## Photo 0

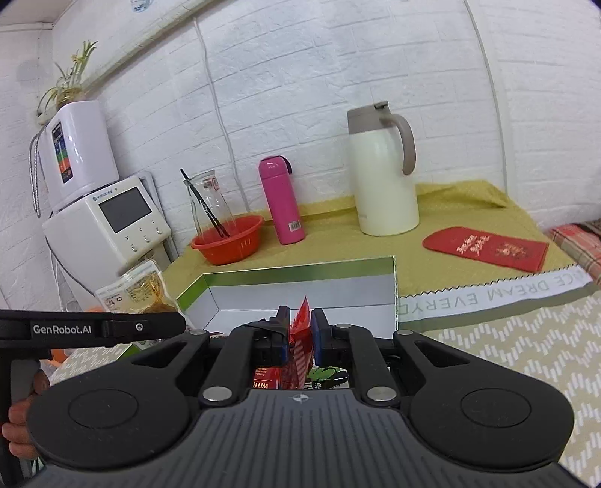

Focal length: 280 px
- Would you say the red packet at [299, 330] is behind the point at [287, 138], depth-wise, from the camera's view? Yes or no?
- No
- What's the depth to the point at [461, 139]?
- 53.7 cm
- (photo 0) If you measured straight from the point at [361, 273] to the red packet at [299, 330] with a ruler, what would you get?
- 20.3 cm
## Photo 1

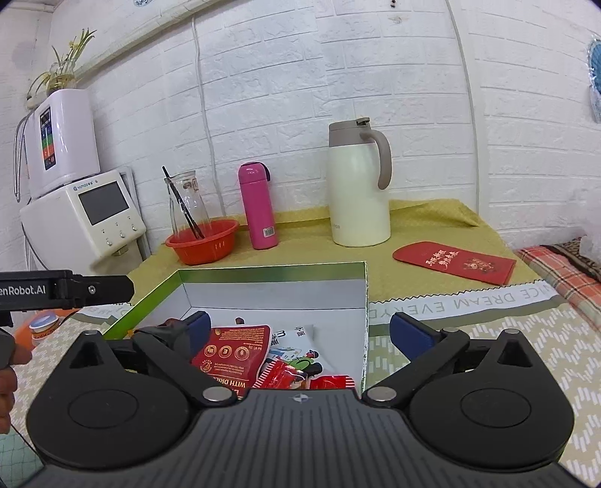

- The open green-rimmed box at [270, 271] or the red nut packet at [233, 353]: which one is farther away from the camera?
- The open green-rimmed box
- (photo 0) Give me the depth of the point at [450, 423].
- 4.2 cm
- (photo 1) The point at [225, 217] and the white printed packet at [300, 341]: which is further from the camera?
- The point at [225, 217]
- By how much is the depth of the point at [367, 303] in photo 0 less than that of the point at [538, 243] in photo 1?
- 26.1 cm
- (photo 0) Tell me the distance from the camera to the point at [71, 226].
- 61.7 cm
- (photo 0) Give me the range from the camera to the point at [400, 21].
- 45.4 cm
